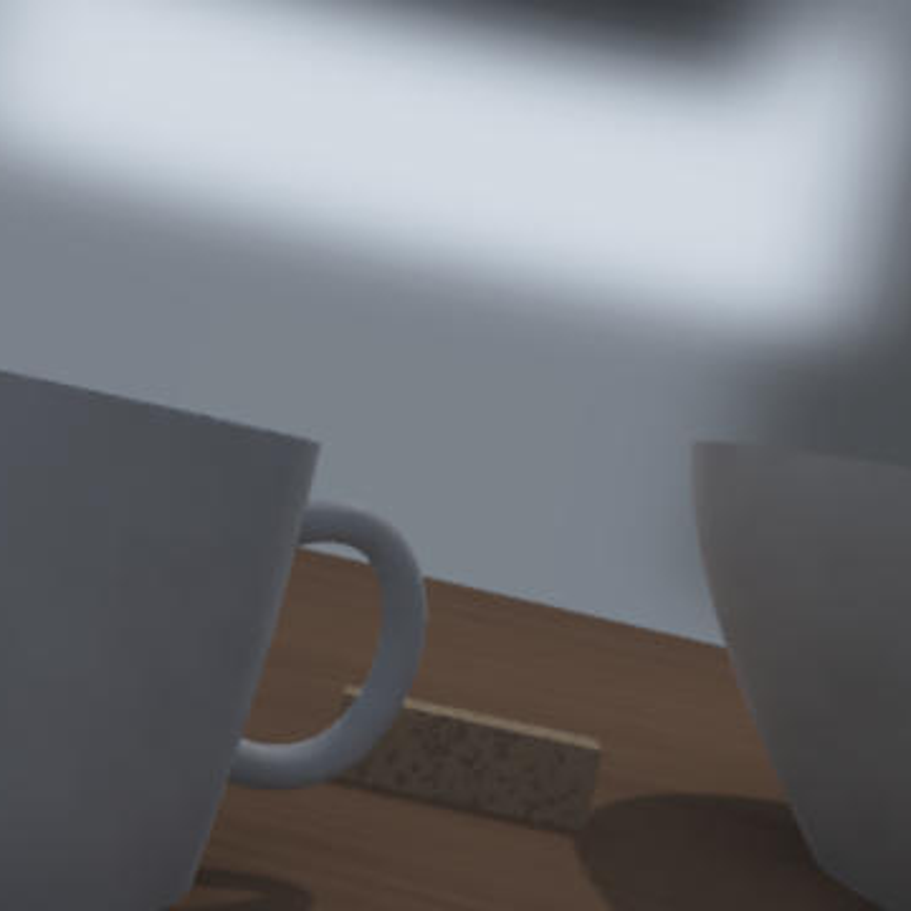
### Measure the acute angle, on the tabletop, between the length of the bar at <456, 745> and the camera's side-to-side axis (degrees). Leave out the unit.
3

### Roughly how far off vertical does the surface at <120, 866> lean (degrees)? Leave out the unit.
7

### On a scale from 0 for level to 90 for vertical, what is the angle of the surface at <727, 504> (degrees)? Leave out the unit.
73

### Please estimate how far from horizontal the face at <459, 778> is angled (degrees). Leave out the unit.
90

